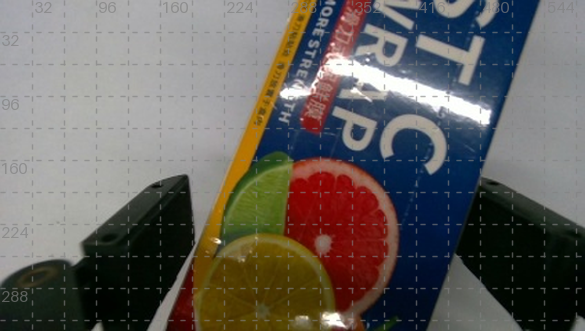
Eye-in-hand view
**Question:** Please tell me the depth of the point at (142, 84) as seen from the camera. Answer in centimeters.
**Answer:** 12.9 cm

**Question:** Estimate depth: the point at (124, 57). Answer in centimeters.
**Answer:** 13.0 cm

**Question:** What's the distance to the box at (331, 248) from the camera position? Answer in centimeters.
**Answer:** 6.7 cm

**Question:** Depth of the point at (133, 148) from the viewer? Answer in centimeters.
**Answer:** 12.7 cm

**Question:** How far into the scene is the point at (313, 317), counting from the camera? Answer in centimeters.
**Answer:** 6.6 cm

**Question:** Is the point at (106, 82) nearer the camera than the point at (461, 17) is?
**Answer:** no

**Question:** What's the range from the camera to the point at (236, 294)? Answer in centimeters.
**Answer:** 6.8 cm

